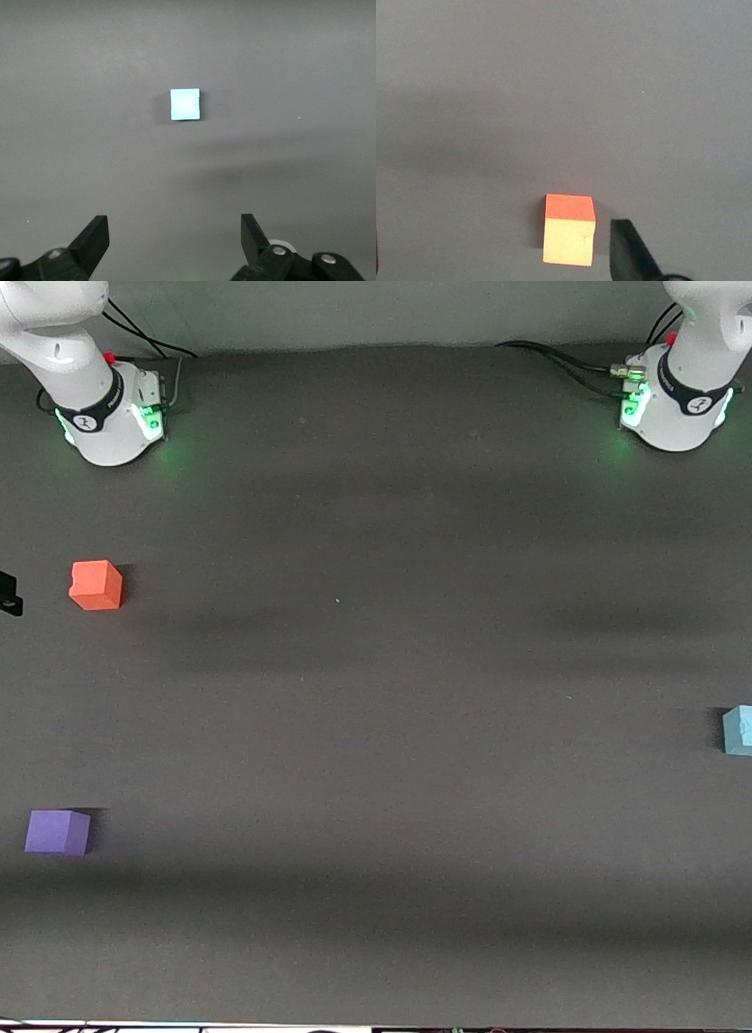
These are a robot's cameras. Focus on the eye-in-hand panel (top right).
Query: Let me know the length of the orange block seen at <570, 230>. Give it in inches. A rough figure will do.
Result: 3 inches.
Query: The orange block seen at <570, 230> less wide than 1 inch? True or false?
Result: False.
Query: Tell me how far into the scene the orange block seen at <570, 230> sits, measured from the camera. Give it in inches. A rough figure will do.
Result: 18 inches.
